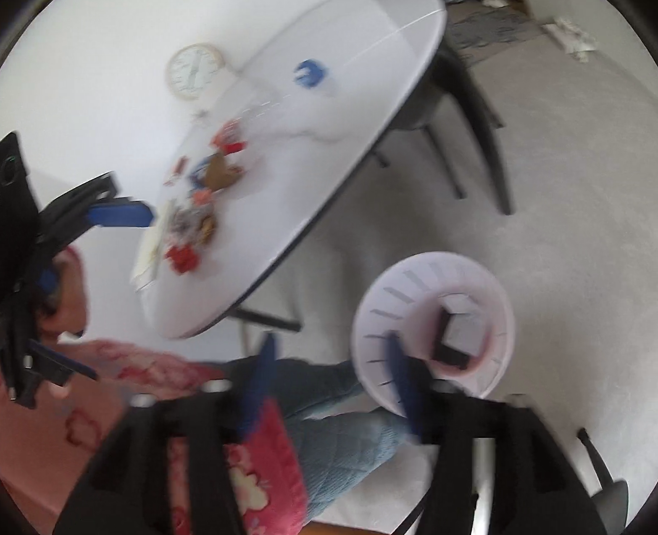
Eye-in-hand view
- the crumpled blue wrapper at (310, 73) distance to camera: 29.3 cm
- depth to pixel (536, 346): 58.3 cm
- the clock at (194, 71) camera distance: 70.5 cm
- estimated depth of the bin at (373, 315): 44.5 cm
- pixel (282, 281) behind pixel (476, 372) (depth): 98.9 cm
- the white round table at (330, 172) depth: 23.4 cm
- depth to pixel (415, 196): 101.5 cm
- pixel (461, 341) z distance from camera: 48.9 cm
